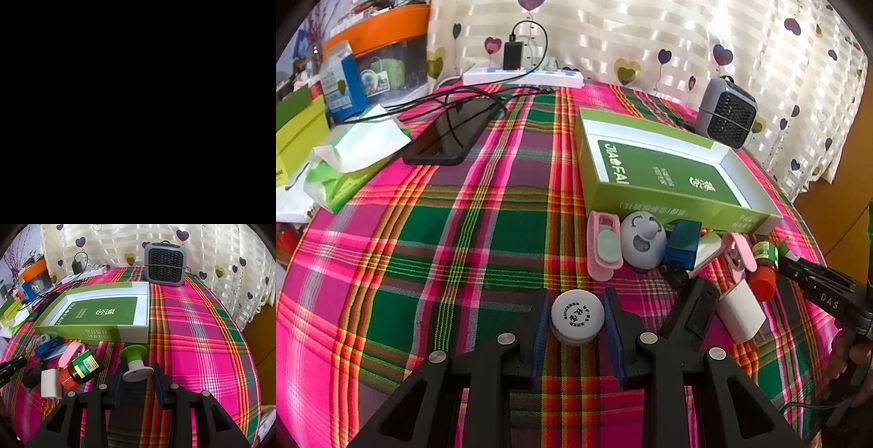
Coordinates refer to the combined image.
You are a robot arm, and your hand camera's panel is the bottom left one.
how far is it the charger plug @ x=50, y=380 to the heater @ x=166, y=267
33.9 centimetres
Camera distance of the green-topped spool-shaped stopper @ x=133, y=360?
10.6 centimetres
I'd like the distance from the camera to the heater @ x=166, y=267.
22.9 centimetres
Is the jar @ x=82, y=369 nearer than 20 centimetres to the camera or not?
yes
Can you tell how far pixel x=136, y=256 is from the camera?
40.6 centimetres
